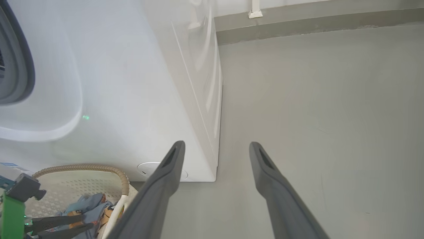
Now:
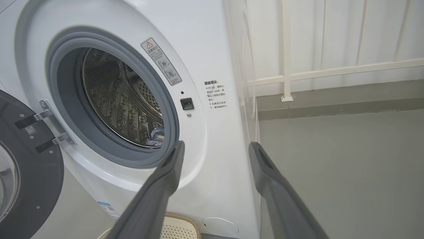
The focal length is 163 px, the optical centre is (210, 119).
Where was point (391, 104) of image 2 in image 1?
[371, 17]
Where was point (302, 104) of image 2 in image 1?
[273, 20]
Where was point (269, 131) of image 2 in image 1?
[233, 56]
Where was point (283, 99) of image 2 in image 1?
[250, 14]
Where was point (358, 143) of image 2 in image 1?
[332, 62]
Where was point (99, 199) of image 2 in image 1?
[0, 160]
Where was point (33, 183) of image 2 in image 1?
out of view
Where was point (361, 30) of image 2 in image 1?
out of view
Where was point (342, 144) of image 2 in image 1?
[315, 64]
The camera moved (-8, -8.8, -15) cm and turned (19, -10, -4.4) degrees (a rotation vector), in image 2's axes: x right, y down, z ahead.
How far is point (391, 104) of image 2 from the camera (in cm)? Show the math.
Match in image 1: (371, 17)
Lens distortion: too large to triangulate
Estimated depth ≈ 77.5 cm
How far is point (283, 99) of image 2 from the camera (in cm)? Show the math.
Match in image 1: (250, 14)
Lens distortion: small
Without the rotation = (250, 14) rotated by (-19, 10, 4.4) degrees = (280, 79)
Parallax in y = 79 - 99 = -20 px
Pixels from centre = 79 - 119 = -40 px
Depth = (focal length * move down - pixels from centre * move ahead) / parallax = (163 * (-8.8) - (-40) * (-15)) / (-20) = (-1434.4 - 600) / (-20) = -2034.4 / (-20) = 101.7 cm
